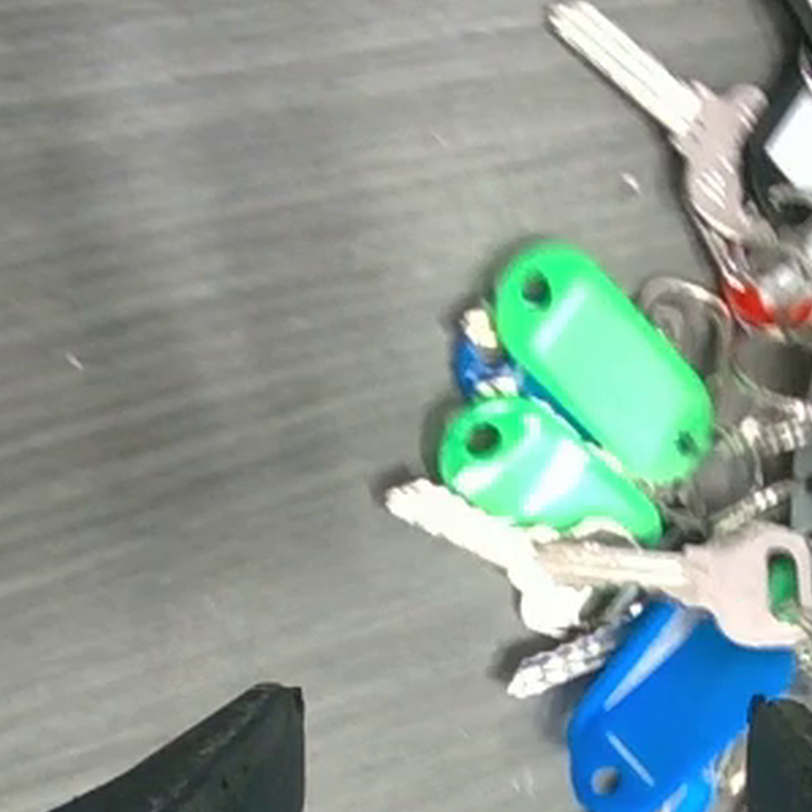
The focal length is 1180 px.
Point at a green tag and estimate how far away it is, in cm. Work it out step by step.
Pixel: (585, 340)
Endpoints: (562, 407), (648, 320)
Apparent size = √((648 - 562)² + (407 - 320)²) = 122 px
Physical size ≈ 2.1 cm
Depth = focal length · physical size / apparent size = 1180 · 2.1 / 122 = 20.3 cm
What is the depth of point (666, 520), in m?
0.217
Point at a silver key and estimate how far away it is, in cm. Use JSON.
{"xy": [712, 574], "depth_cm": 21.3}
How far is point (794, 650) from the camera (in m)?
0.229
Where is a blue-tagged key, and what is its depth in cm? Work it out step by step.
Pixel: (680, 683)
Endpoints: (577, 798), (726, 640)
Apparent size = √((726 - 577)² + (798 - 640)²) = 217 px
Physical size ≈ 4.2 cm
Depth = focal length · physical size / apparent size = 1180 · 4.2 / 217 = 22.8 cm
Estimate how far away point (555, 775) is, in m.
0.233
